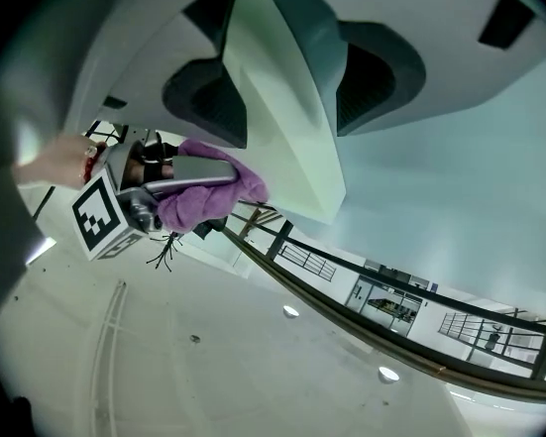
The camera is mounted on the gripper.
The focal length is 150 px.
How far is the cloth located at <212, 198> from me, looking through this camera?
0.17 m.

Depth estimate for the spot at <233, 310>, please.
3.78 m.

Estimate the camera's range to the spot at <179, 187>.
0.15 m.

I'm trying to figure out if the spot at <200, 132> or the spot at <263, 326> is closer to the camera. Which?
The spot at <200, 132>.

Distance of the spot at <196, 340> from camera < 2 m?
No.

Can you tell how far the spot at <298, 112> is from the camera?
0.11 m.

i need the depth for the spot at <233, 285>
4.34 m.

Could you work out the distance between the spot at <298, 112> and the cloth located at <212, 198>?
0.13 m.

